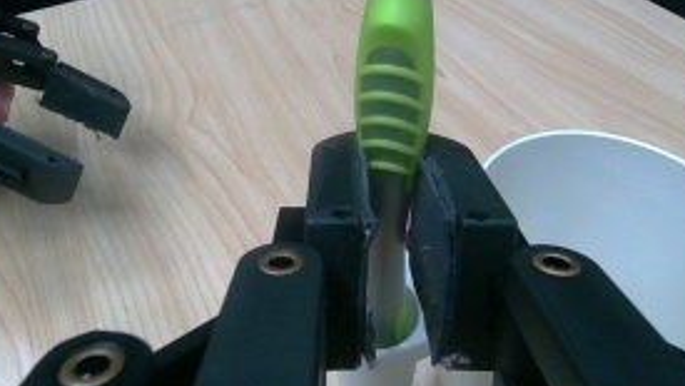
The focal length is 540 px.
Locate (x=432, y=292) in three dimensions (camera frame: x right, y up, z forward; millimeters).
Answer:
(13, -15, 82)

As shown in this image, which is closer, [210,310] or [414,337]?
[414,337]

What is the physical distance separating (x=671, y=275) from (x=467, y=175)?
12.6 centimetres

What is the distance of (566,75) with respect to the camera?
34.8cm

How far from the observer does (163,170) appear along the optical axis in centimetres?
29.6

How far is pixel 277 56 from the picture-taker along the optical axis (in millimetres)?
368

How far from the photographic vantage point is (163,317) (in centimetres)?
23.6

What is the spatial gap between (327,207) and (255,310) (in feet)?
0.064

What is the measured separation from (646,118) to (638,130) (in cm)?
1.4

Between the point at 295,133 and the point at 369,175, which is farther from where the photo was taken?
the point at 295,133

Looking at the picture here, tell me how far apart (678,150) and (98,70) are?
36.3 cm

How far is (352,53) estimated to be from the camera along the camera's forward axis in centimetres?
37.0

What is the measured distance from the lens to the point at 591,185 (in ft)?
0.579

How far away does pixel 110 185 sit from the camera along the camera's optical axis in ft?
0.949

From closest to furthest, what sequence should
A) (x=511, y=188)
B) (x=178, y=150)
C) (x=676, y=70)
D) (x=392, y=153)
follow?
(x=392, y=153)
(x=511, y=188)
(x=178, y=150)
(x=676, y=70)

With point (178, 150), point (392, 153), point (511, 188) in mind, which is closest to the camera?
point (392, 153)

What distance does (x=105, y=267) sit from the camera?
0.832 feet

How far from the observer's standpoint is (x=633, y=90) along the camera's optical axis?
1.102 ft

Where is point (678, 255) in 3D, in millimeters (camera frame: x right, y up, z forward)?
(104, -19, 169)

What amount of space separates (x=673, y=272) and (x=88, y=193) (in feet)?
0.871

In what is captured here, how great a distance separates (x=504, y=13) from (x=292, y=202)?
9.36 inches

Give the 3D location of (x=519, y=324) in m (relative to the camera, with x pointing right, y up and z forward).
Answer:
(0.022, -0.016, 0.069)

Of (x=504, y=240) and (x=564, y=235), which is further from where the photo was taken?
(x=564, y=235)
